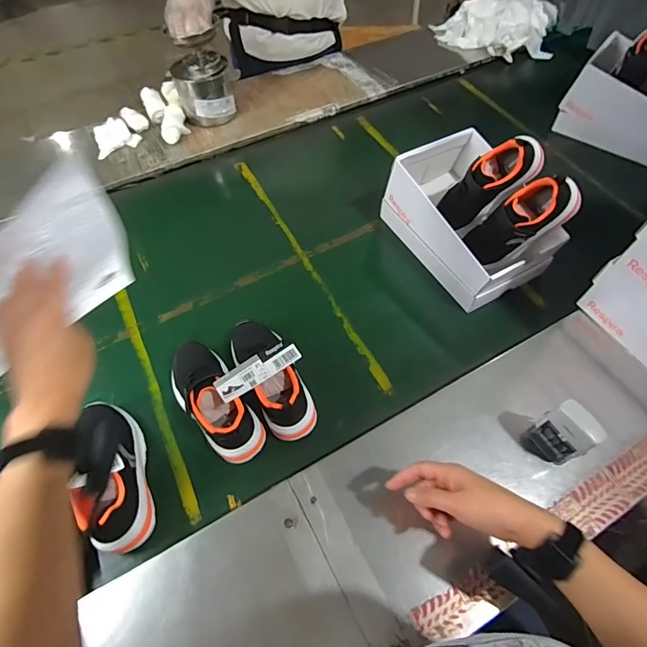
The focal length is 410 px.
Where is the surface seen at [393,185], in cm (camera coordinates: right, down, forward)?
(13.6, -26.7, 79.4)

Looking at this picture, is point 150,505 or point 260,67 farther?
point 260,67

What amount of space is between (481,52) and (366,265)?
0.857 metres

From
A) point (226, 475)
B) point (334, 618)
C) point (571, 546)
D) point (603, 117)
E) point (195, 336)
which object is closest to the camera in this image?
point (571, 546)

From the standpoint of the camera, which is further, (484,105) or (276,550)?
(484,105)

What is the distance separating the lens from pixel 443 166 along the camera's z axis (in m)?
0.884

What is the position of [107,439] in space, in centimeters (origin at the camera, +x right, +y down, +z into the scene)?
(-21.6, 11.6, 41.3)

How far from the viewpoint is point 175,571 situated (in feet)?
1.714

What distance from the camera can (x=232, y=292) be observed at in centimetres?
78.7

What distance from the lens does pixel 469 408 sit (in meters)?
0.620

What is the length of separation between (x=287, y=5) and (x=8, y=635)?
125.3 cm

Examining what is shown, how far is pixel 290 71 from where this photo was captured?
116.9 cm

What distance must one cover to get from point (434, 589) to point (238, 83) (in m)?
1.193

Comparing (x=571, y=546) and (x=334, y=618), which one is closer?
(x=571, y=546)

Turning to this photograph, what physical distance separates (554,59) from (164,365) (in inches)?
55.15

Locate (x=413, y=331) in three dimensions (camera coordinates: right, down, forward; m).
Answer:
(0.172, 0.015, 0.778)

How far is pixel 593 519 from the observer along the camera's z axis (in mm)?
543

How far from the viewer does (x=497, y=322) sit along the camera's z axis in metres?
0.719

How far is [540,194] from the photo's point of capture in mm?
693

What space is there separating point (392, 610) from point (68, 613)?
356mm

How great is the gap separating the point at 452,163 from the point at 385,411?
21.99 inches

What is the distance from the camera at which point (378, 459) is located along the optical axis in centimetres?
59.1

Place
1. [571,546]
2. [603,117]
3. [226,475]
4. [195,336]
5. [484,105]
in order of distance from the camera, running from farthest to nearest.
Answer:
[484,105], [603,117], [195,336], [226,475], [571,546]
